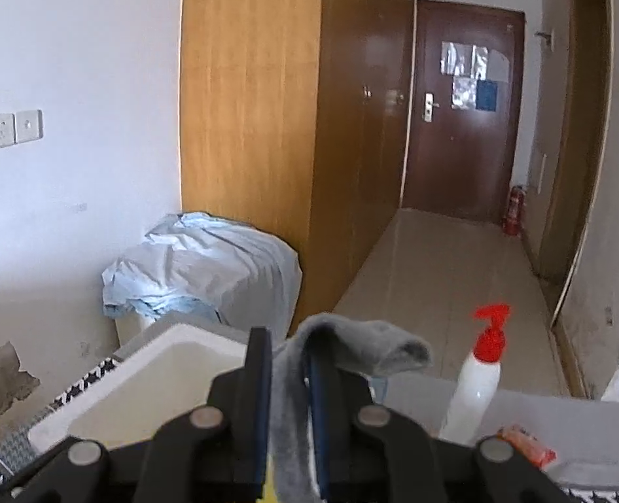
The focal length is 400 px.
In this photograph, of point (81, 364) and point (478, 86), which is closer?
point (81, 364)

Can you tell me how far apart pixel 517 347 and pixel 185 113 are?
1.818 meters

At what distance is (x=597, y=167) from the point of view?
155.9 centimetres

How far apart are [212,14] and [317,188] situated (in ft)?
2.479

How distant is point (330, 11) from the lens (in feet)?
3.896

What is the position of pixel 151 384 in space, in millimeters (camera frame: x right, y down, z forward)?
(-116, 100, 271)

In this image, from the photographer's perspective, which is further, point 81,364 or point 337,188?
point 337,188

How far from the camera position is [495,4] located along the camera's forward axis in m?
2.727

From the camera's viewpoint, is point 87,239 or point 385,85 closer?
point 87,239

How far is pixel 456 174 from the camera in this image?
3415 millimetres

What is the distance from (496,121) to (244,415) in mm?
3652

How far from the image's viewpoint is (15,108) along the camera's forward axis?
0.791m

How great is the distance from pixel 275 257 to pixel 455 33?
9.373 feet

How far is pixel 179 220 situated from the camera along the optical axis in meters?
1.528

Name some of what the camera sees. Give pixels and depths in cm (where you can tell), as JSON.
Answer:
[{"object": "orange packet", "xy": [526, 445]}, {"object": "grey sock", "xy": [301, 445], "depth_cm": 11.3}]

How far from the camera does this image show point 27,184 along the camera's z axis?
892 millimetres

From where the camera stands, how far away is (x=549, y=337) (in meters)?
1.791

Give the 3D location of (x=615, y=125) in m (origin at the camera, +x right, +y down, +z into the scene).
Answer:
(1.353, -0.527, 1.315)
